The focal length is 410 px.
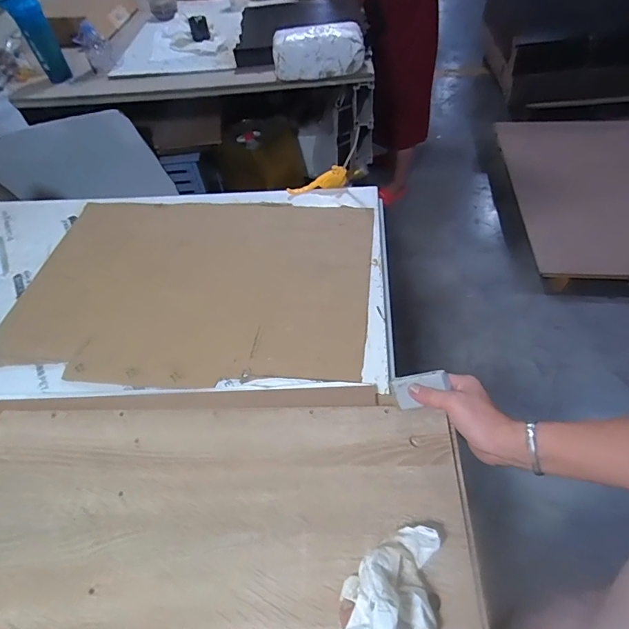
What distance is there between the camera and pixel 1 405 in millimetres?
621

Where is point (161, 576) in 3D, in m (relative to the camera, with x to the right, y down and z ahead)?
(-0.159, 0.274, 0.432)

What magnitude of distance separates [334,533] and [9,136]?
5.346 feet

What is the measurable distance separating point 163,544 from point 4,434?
277 millimetres

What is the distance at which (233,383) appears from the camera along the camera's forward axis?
23.92 inches

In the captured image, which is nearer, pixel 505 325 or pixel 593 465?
pixel 593 465

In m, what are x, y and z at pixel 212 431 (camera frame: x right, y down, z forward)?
(-0.131, 0.150, 0.529)

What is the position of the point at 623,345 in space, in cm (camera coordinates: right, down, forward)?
(123.1, 12.2, 160.0)

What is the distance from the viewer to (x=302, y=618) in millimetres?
400

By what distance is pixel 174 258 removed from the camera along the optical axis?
2.727 feet

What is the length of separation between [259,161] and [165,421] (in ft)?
4.874

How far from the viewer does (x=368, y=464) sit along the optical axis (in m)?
0.480

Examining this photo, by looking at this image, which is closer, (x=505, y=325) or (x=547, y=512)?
(x=547, y=512)

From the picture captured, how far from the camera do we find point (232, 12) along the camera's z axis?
1626mm

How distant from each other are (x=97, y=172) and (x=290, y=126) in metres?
0.789

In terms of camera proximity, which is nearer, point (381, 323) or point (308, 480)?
point (308, 480)

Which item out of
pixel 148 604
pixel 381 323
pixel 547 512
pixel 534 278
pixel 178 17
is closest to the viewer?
pixel 148 604

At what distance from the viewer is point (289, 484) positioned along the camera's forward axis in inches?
18.84

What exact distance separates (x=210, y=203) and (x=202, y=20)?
92.5cm

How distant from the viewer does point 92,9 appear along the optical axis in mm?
1619

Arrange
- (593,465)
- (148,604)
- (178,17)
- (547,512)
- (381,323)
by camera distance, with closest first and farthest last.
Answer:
(593,465), (148,604), (547,512), (381,323), (178,17)

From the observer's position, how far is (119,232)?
87.5cm

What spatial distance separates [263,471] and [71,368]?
38.3 centimetres
